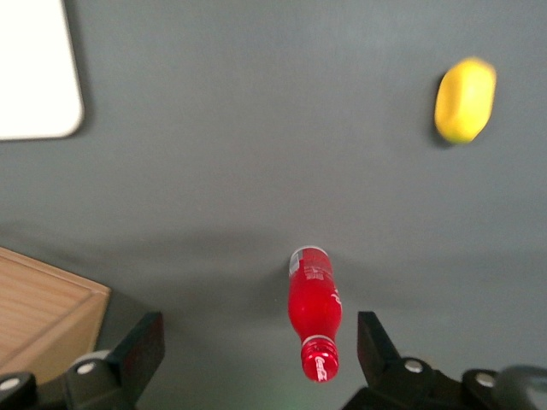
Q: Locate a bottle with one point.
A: [314, 307]
